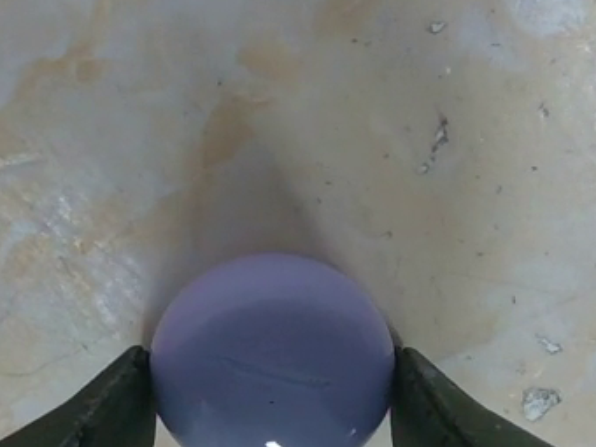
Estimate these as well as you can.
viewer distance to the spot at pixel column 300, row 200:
5.4 in
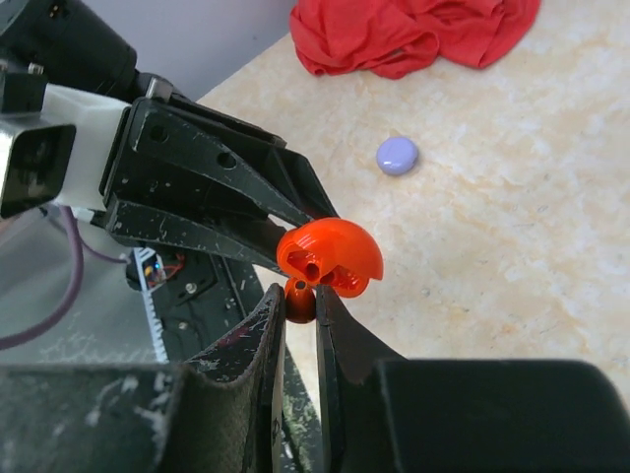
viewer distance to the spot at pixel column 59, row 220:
27.7 in
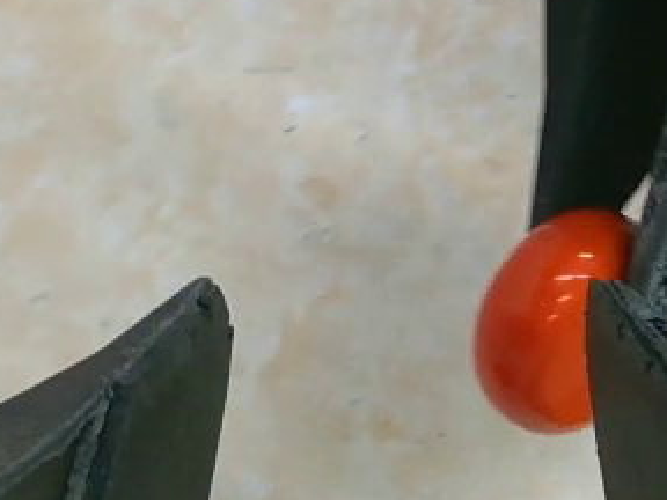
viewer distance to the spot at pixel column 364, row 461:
13.7 in
